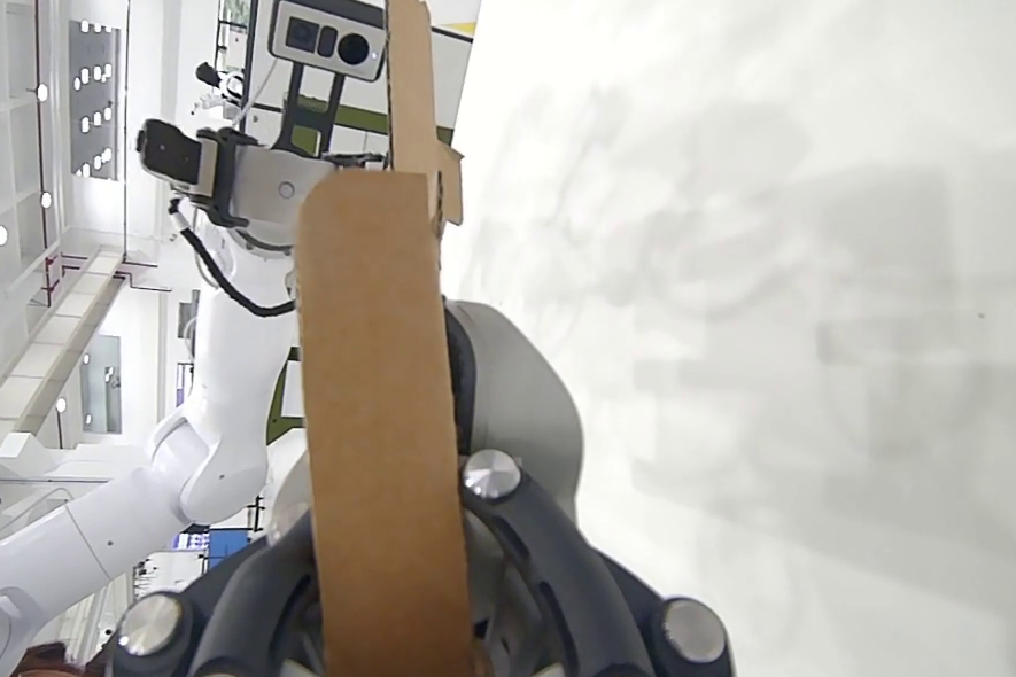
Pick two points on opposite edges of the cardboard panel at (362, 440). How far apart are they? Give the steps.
Physical size: about 2.3 cm
Edge pixels: (307, 446), (456, 432)
Size in pixels = sqrt((456 - 307)^2 + (446 - 432)^2) = 150 px
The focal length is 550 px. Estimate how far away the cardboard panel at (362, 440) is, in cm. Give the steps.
Distance from the camera = focal length * physical size / size in pixels = 550 * 2.3 / 150 = 8.4 cm
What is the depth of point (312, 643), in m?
0.080
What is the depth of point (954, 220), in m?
0.181
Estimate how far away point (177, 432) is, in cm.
57.5
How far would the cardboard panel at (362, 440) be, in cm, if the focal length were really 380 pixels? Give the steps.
Distance from the camera = focal length * physical size / size in pixels = 380 * 2.3 / 150 = 5.8 cm
